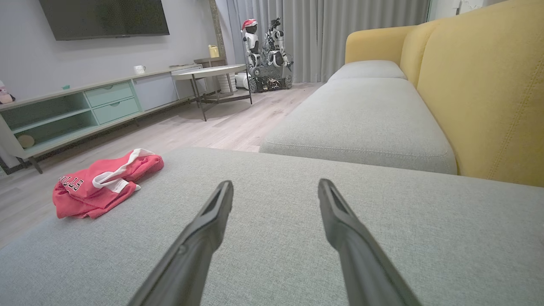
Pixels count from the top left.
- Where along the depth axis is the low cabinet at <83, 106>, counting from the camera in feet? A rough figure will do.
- 6 feet
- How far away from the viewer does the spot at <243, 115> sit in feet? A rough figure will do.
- 7 feet
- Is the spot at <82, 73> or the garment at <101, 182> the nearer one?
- the garment at <101, 182>
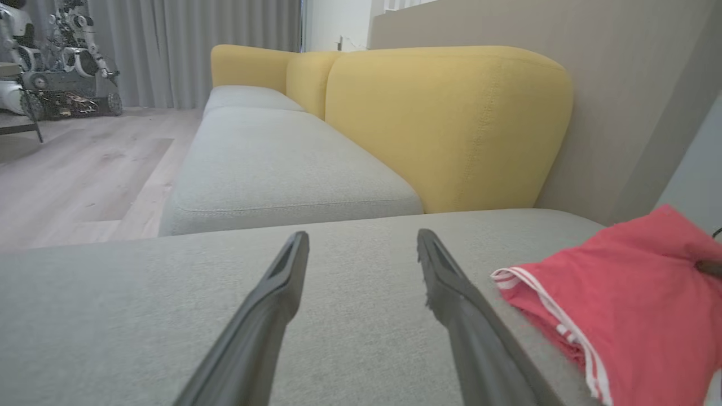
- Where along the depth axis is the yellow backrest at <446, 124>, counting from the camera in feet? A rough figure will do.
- 2 feet
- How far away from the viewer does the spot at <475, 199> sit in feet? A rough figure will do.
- 2 feet
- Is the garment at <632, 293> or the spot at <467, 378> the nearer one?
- the spot at <467, 378>
